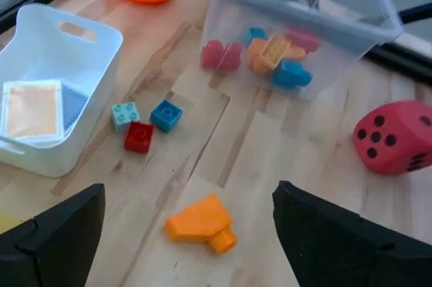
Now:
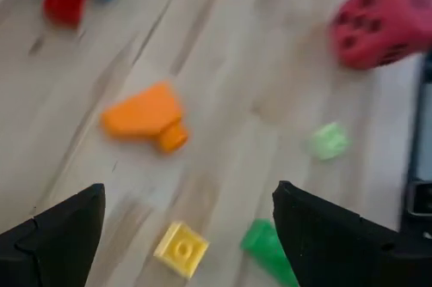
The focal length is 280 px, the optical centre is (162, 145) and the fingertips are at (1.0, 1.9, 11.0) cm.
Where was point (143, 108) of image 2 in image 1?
[199, 216]
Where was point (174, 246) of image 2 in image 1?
out of view
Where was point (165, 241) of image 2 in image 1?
out of view
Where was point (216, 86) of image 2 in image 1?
[257, 196]
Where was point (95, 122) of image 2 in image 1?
[160, 226]
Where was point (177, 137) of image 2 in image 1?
[227, 240]
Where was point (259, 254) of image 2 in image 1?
out of view
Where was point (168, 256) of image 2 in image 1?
out of view
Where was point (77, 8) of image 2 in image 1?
[148, 139]
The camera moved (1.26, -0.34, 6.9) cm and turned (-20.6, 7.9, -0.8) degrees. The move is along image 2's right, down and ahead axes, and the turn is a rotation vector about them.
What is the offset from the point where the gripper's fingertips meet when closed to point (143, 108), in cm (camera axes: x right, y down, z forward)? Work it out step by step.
In image 1: (199, 216)
Lens distortion: small
Corrected for the turn = (199, 216) rotated by (20.6, -7.9, 0.8) degrees = (159, 114)
Disparity in x = 159 - 143 = 16 px
Pixels from centre = 159 - 162 = -3 px
Depth = (focal length * move right - pixels from centre * move ahead) / disparity = (280 * 1.26 - (-3) * 6.9) / 16 = (352.8 - (-20.7)) / 16 = 373.5 / 16 = 23.3 cm
Right of the camera = (x - centre x) * depth / focal length = (143 - 162) * 23.3 / 280 = -1.6 cm
Down from the camera = (y - centre y) * depth / focal length = (108 - 145) * 23.3 / 280 = -3.1 cm
Offset = (right, down, depth) - fingertips = (-1.6, -3.1, 23.3) - (1.0, 1.9, 11.0) = (-2.6, -5.0, 12.3) cm
Between the fingers? no
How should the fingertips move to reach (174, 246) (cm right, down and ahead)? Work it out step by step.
In image 1: out of view, so can't triangulate
Depth ~ 22.8 cm
Right of the camera = (x - centre x) * depth / focal length = (174 - 162) * 22.8 / 280 = 1.0 cm
Down from the camera = (y - centre y) * depth / focal length = (246 - 145) * 22.8 / 280 = 8.2 cm
Offset = (right, down, depth) - fingertips = (1.0, 8.2, 22.8) - (1.0, 1.9, 11.0) = (0.0, 6.3, 11.8) cm
Between the fingers? no
